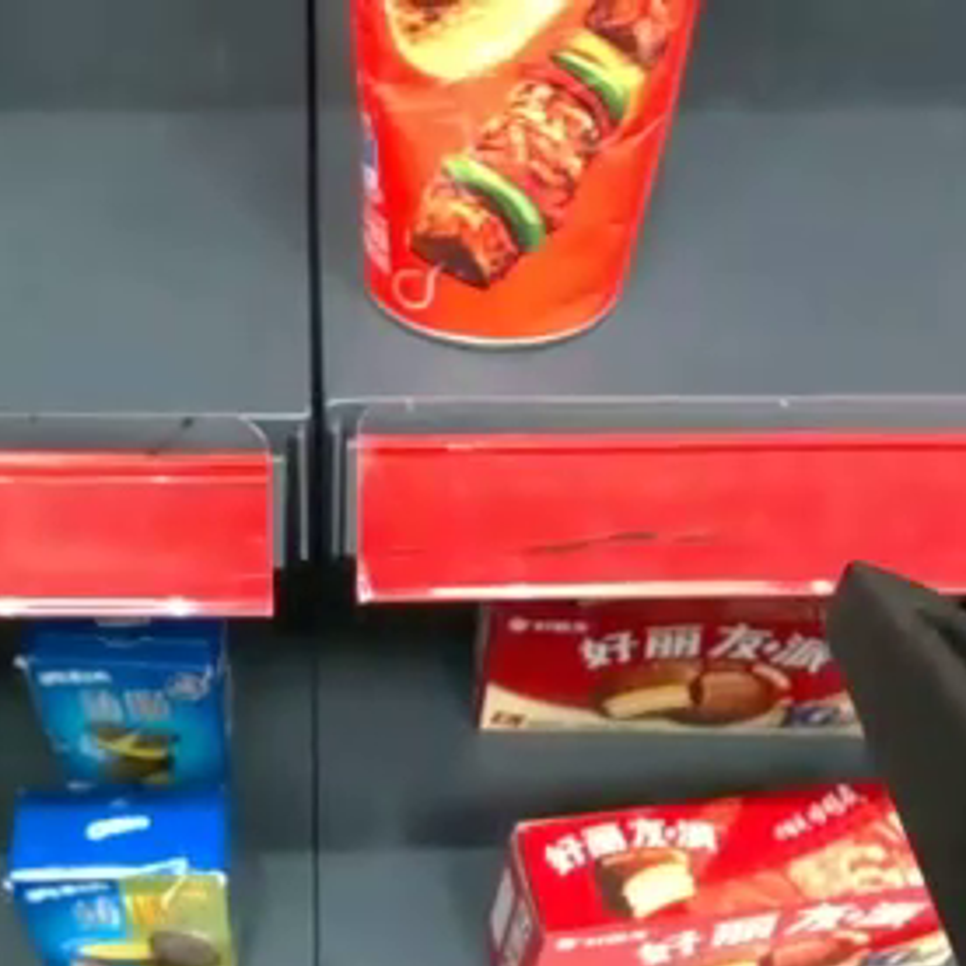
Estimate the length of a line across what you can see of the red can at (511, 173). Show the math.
True size: about 7.1 cm
Endpoints: (369, 173), (656, 173)
Size in the image = 656 - 369 = 287 px
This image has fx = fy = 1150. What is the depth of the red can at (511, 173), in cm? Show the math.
Depth = focal length * true size / size in the image = 1150 * 7.1 / 287 = 28.4 cm
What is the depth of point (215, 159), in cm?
35.9
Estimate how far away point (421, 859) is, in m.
0.63
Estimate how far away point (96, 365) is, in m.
0.30
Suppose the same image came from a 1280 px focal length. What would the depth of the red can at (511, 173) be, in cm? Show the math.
Depth = focal length * true size / size in the image = 1280 * 7.1 / 287 = 31.7 cm
